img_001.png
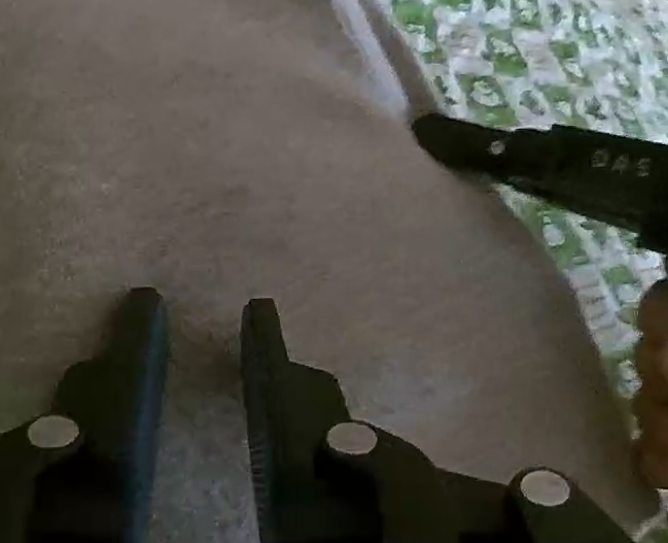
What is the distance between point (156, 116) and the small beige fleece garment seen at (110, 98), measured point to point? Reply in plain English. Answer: I'd say 0.012 metres.
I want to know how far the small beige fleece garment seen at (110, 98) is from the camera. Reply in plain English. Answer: The camera is 0.137 metres from the small beige fleece garment seen at (110, 98).
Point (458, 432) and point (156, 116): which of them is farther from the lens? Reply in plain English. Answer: Point (458, 432) lies farther out.
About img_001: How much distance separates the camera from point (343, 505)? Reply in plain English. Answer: Close to 0.078 metres.
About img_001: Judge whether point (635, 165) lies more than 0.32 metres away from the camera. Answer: no
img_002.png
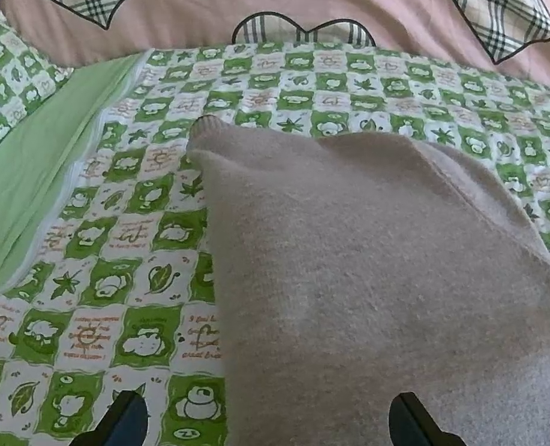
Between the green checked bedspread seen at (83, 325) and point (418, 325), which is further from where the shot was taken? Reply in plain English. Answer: The more distant is the green checked bedspread seen at (83, 325).
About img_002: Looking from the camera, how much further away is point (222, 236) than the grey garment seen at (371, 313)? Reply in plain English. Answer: About 0.035 metres further away.
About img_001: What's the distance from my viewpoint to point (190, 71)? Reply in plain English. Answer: 0.156 metres.
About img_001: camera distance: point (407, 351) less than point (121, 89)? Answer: no
